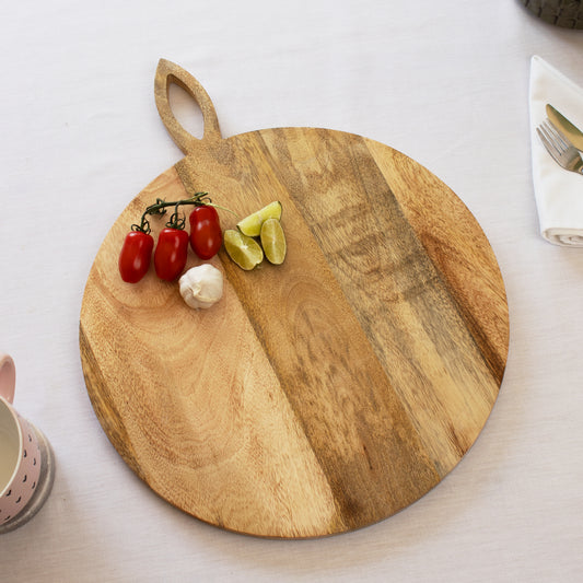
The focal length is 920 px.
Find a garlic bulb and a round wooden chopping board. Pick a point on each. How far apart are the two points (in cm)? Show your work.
Garlic bulb: at (201, 286), depth ≈ 86.8 cm
Round wooden chopping board: at (300, 336), depth ≈ 88.5 cm
Gap in the image plane ≈ 10.4 cm
Depth gap = 88.5 - 86.8 = 1.7 cm
Distance = √(gap in the image plane² + depth gap²) = √(10.4² + 1.7²) = 10.5 cm
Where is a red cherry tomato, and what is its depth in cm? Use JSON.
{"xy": [206, 232], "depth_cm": 88.6}
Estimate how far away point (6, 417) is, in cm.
80.0
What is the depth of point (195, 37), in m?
1.058
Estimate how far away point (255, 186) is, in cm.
93.9
